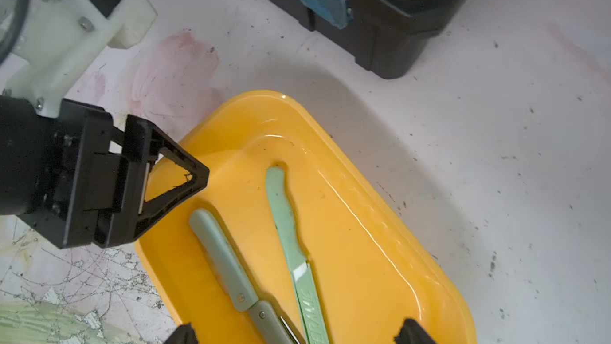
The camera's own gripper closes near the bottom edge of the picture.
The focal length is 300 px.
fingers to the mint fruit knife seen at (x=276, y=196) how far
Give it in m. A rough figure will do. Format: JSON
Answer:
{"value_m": 0.18}
